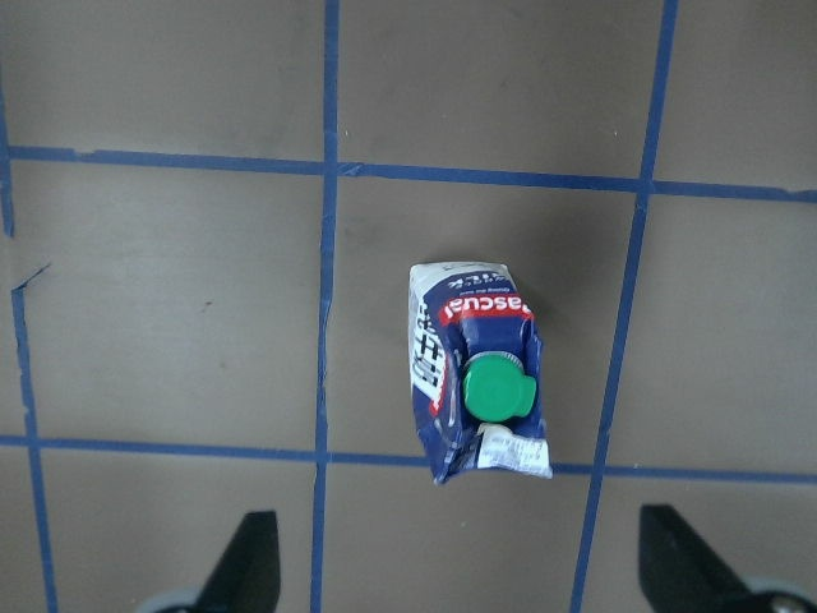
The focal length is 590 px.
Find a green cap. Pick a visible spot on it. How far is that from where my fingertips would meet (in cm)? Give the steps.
Where the fingertips would meet: at (454, 520), depth ≈ 16.0 cm
Green cap: at (501, 392), depth ≈ 28.5 cm
Forward = object depth − fingertip depth = 28.5 − 16.0 = 12.5 cm
Right of the fingertips ≈ 3.1 cm
Down from the fingertips ≈ -1.6 cm
Total distance = √(forward² + right² + down²) = √(12.5² + 3.1² + (-1.6)²) = 13.0 cm
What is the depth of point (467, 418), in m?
0.290
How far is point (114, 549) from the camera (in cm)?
52.8
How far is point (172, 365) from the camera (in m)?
0.483
